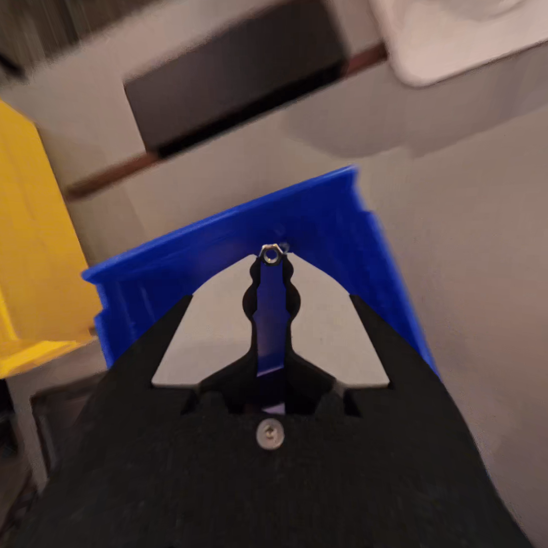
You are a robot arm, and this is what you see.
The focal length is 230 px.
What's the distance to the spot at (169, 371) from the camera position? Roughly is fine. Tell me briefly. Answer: Around 7 centimetres.
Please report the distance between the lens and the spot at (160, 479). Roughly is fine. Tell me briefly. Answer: Depth: 4 centimetres.
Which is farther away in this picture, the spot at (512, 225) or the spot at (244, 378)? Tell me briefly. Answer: It's the spot at (512, 225).
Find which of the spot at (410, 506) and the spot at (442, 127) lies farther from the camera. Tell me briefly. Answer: My answer is the spot at (442, 127).
